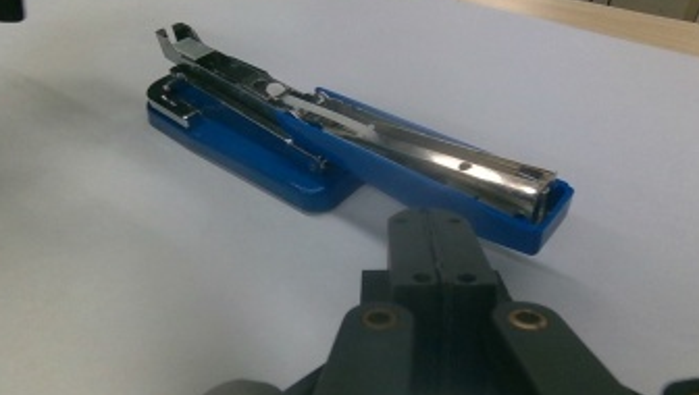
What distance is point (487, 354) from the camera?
0.066 m

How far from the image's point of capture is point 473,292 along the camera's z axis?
6.7 centimetres

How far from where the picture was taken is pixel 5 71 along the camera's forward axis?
1.032 feet

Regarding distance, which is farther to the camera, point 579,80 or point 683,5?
point 683,5

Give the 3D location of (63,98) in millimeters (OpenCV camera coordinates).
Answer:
(-167, -57, 280)

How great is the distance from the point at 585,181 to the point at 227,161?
0.155m

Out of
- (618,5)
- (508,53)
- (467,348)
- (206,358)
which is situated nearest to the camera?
(467,348)

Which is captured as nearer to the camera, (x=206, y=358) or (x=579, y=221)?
(x=206, y=358)

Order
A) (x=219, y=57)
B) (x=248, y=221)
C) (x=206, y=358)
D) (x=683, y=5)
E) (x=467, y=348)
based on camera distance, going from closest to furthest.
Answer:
1. (x=467, y=348)
2. (x=206, y=358)
3. (x=248, y=221)
4. (x=219, y=57)
5. (x=683, y=5)

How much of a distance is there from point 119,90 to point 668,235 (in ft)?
0.956

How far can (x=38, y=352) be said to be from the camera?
0.152 m

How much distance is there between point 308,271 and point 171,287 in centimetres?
4.9

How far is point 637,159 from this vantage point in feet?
0.617

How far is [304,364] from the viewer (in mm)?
138

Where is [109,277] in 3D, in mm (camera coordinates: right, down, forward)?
(-88, 30, 173)

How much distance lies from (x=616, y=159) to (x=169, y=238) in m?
0.191

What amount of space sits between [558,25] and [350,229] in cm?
21.3

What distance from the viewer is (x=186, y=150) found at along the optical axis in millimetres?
228

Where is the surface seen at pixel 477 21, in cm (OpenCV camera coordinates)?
(8.6, -11.8, 30.3)

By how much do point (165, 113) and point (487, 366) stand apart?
209 millimetres

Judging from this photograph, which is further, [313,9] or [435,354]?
[313,9]

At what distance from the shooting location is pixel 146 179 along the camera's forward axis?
21.4 centimetres

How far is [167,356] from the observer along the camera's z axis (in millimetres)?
146
